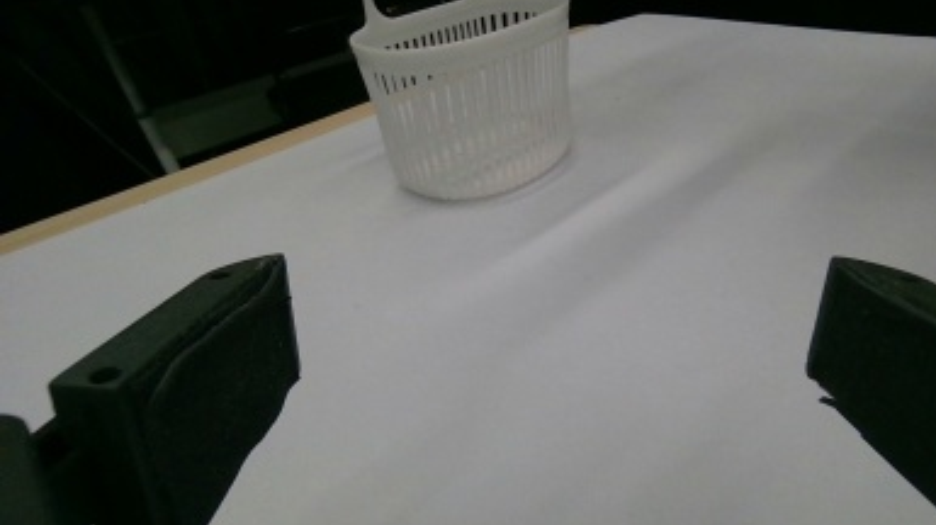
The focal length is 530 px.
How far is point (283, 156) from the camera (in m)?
0.42
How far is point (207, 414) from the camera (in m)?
0.07
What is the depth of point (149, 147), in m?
1.51
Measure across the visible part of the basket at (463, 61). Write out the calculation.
Physical size ≈ 12.0 cm
Edge pixels: (368, 89), (567, 89)
Size in the image = 567 - 368 = 199 px
